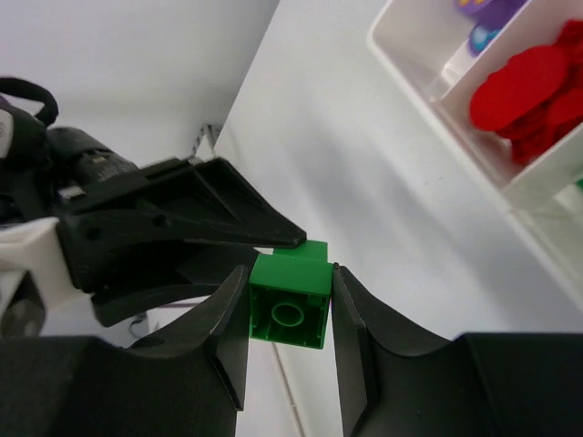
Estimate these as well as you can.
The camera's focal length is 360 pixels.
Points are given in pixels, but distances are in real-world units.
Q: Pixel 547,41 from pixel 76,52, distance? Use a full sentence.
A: Measured in 3D, the distance from pixel 547,41 to pixel 76,52 is 75.3cm.
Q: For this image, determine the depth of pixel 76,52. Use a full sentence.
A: The z-distance from the camera to pixel 76,52 is 67.0cm.
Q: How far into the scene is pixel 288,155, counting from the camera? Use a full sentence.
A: Pixel 288,155 is at a depth of 56.2cm.
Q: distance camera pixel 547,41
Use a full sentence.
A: Pixel 547,41 is at a depth of 25.3cm.
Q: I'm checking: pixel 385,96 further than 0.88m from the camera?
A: no
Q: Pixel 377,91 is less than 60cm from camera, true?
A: yes
